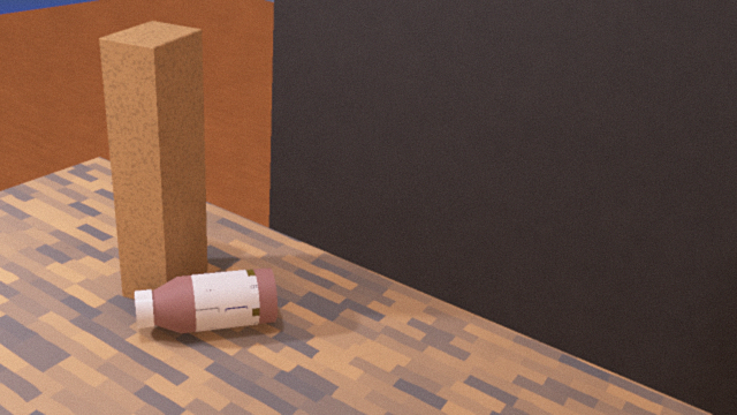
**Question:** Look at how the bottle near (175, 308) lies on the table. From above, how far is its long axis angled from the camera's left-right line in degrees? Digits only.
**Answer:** 18

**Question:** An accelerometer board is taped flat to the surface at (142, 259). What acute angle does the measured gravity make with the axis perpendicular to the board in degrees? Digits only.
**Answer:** 90

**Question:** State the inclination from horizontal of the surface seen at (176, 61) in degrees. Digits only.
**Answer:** 90

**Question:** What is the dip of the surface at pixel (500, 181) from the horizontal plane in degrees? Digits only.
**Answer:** 90

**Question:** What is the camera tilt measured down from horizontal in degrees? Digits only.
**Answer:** 27

